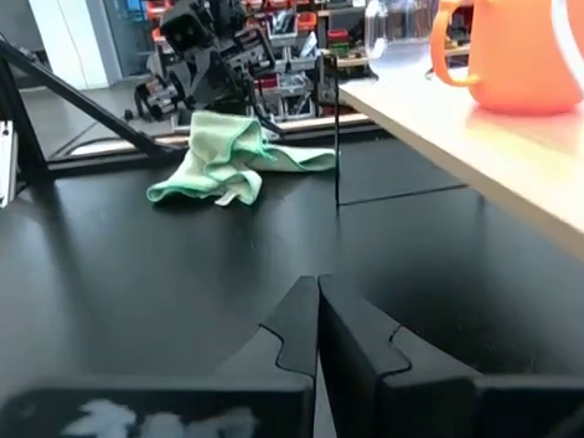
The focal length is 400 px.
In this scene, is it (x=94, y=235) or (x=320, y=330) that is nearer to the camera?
(x=320, y=330)

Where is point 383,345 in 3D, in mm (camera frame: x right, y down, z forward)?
(15, 21, 65)

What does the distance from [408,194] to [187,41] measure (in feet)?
1.112

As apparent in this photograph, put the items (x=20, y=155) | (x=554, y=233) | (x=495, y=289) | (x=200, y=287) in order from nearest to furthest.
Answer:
(x=554, y=233), (x=495, y=289), (x=200, y=287), (x=20, y=155)

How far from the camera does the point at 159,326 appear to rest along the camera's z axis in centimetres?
33.2

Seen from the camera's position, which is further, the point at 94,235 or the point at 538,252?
the point at 94,235

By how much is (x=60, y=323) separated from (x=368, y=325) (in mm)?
359

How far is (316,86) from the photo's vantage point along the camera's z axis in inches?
96.88

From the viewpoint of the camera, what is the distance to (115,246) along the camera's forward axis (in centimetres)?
46.0

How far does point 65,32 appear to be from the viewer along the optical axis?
4.227m

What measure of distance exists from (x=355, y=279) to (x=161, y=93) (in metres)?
0.350

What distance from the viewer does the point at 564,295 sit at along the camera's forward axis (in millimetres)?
330

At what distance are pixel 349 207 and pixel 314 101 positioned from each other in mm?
2056

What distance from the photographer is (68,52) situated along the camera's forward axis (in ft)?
14.079

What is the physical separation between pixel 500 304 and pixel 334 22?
98.92 inches

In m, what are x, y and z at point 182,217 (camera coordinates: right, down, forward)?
(-0.141, -0.002, 0.511)

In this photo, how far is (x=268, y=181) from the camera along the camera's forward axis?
1.941ft

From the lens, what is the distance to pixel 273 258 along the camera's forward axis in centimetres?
41.1

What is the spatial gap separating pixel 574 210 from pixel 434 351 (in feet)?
0.435

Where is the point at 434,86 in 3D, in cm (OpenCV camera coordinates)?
(13.9, -13.0, 39.9)

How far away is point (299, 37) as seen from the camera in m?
2.367

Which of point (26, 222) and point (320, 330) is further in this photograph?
point (26, 222)

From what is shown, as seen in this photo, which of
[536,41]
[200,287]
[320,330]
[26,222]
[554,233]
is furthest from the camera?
[26,222]
